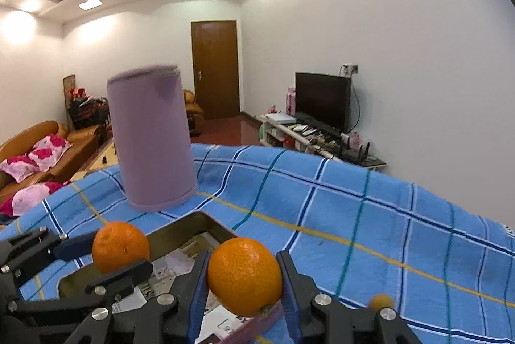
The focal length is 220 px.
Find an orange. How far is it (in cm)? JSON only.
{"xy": [244, 274], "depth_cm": 9.0}
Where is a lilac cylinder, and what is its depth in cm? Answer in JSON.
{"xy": [145, 97], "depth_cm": 26.2}
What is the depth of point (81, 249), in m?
0.142
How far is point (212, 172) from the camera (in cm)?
41.7
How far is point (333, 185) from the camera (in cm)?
31.3
